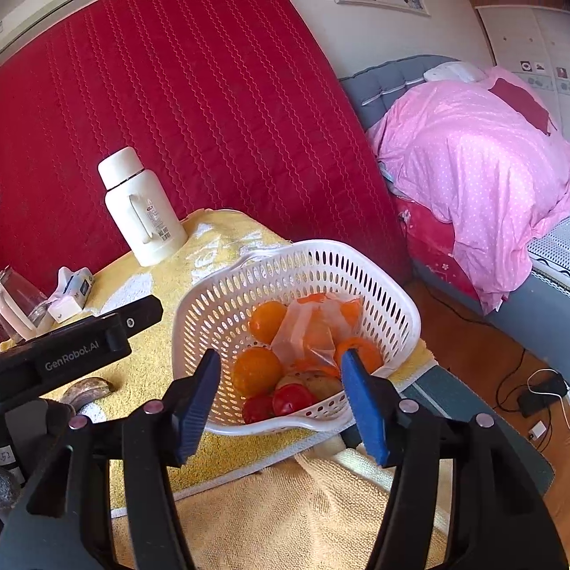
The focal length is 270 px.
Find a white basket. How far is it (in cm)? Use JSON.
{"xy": [211, 315], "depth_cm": 25.0}
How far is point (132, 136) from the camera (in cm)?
75.4
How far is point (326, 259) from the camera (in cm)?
25.4
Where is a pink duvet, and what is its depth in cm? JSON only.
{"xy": [453, 145], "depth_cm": 69.6}
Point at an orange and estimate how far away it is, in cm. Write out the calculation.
Pixel: (258, 371)
Edge pixels: (231, 377), (281, 364)
Size in pixels = sqrt((281 - 231)**2 + (377 - 364)**2) = 52 px
Real size ~ 4.0 cm
Depth = focal length * real size / size in pixels = 270 * 4.0 / 52 = 20.8 cm
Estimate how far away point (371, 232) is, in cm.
108.8
